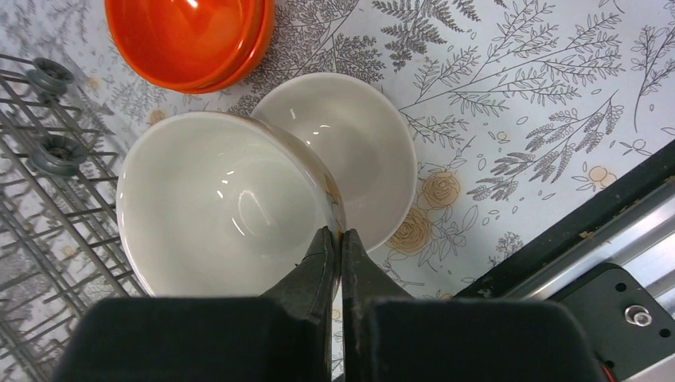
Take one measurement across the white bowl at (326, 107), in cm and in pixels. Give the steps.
Real size ≈ 11.1 cm
Edge pixels: (295, 79), (407, 210)
Size in the image = √((407 - 295)² + (210 - 79)²) = 172 px
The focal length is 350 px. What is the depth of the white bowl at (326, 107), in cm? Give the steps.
Depth = focal length × real size / size in the image = 350 × 11.1 / 172 = 22.6 cm
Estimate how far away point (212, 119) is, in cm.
14.3
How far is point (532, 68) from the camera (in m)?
0.23
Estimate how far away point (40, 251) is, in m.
0.37
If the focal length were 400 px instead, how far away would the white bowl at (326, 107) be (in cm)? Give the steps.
Depth = focal length × real size / size in the image = 400 × 11.1 / 172 = 25.8 cm
